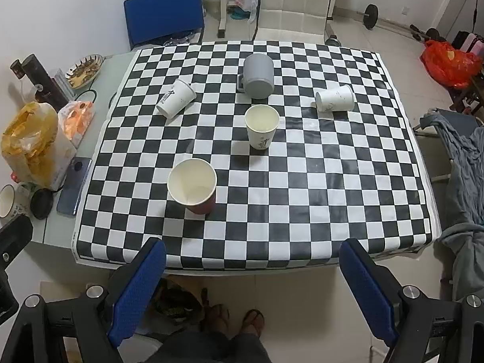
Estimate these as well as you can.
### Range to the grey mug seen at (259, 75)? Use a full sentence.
The distance between the lens and the grey mug seen at (259, 75) is 563 millimeters.

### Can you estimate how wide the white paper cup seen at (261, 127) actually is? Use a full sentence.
The true width of the white paper cup seen at (261, 127) is 63 millimeters.

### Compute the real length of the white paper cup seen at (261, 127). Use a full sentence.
The longest visible dimension of the white paper cup seen at (261, 127) is 99 millimeters.

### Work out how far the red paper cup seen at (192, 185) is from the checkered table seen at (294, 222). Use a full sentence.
A string stretched from the red paper cup seen at (192, 185) to the checkered table seen at (294, 222) would measure 213 millimeters.

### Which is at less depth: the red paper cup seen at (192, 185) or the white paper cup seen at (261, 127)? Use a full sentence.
Out of the red paper cup seen at (192, 185) and the white paper cup seen at (261, 127), closest to the camera is the red paper cup.

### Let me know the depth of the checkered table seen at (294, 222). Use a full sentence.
The camera is separated from the checkered table seen at (294, 222) by 484 millimeters.

